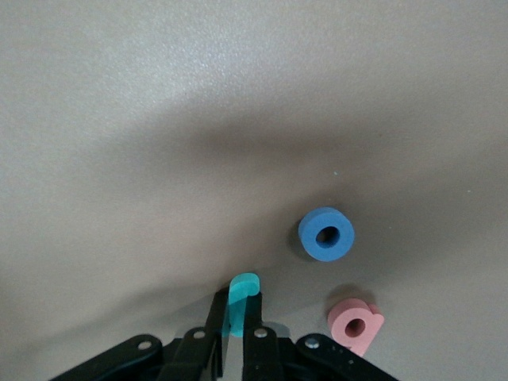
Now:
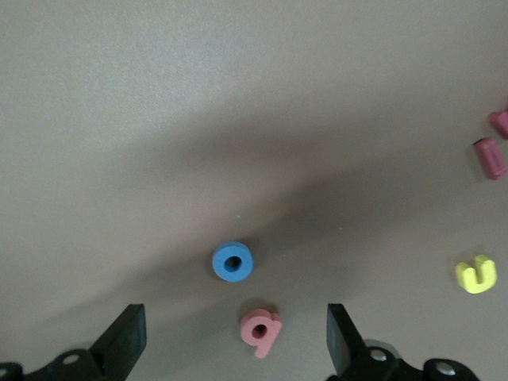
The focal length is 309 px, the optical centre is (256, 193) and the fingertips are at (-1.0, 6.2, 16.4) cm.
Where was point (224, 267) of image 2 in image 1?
[316, 241]
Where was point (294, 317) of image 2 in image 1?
[396, 311]
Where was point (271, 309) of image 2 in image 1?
[368, 299]
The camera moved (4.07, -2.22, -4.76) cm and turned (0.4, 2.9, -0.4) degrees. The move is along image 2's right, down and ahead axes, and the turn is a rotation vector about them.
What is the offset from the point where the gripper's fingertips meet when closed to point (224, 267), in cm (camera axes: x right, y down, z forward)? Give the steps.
Match in image 1: (316, 241)
Lens distortion: small
With the camera's turn undone = (316, 241) rotated by (-0.4, -2.9, 0.4) degrees = (300, 243)
Disparity in x = 300 − 224 = 76 px
Pixels from centre = 300 − 256 = 44 px
Depth = (focal length × move right − pixels from centre × move ahead) / disparity = (309 × 4.07 − 44 × (-4.76)) / 76 = (1257.63 − (-209.44)) / 76 = 1467.07 / 76 = 19.3 cm
Right of the camera = (x − centre x) × depth / focal length = (224 − 256) × 19.3 / 309 = -2.0 cm
Down from the camera = (y − centre y) × depth / focal length = (267 − 193) × 19.3 / 309 = 4.6 cm
Offset = (right, down, depth) − fingertips = (-2.0, 4.6, 19.3) − (-1.0, 6.2, 16.4) = (-1.0, -1.6, 2.9) cm
If I closed now, would that point be between the fingertips? no
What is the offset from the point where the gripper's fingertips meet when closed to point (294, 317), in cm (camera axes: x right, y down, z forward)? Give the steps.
Match in image 1: (396, 311)
Lens distortion: small
With the camera's turn undone = (396, 311) rotated by (-0.4, -2.9, 0.4) degrees = (377, 312)
Disparity in x = 377 − 294 = 83 px
Pixels from centre = 377 − 256 = 121 px
Depth = (focal length × move right − pixels from centre × move ahead) / disparity = (309 × 4.07 − 121 × (-4.76)) / 83 = (1257.63 − (-575.96)) / 83 = 1833.59 / 83 = 22.1 cm
Right of the camera = (x − centre x) × depth / focal length = (294 − 256) × 22.1 / 309 = 2.7 cm
Down from the camera = (y − centre y) × depth / focal length = (317 − 193) × 22.1 / 309 = 8.9 cm
Offset = (right, down, depth) − fingertips = (2.7, 8.9, 22.1) − (-1.0, 6.2, 16.4) = (3.7, 2.7, 5.7) cm
If I closed now, would that point be between the fingertips? no
